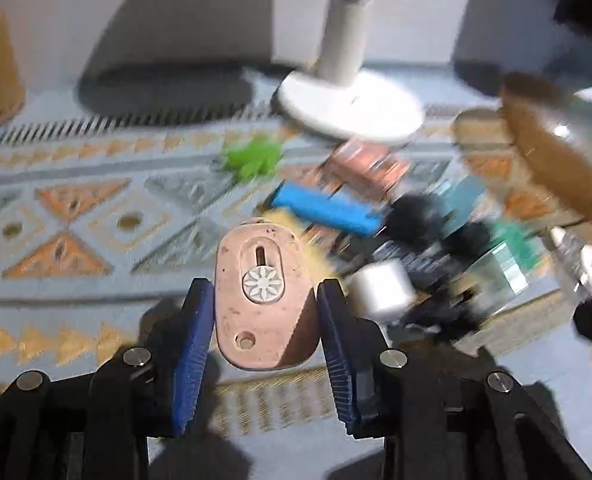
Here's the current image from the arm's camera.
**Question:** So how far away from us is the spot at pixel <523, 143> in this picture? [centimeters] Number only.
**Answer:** 29.3

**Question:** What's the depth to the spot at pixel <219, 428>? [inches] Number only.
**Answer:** 6.4

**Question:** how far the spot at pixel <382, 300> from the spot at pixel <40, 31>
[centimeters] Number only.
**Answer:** 44.3

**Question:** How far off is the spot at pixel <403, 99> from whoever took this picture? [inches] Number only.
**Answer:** 14.6

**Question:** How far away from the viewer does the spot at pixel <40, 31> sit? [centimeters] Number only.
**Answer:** 29.0

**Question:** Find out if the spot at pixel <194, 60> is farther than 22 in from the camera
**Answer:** No.

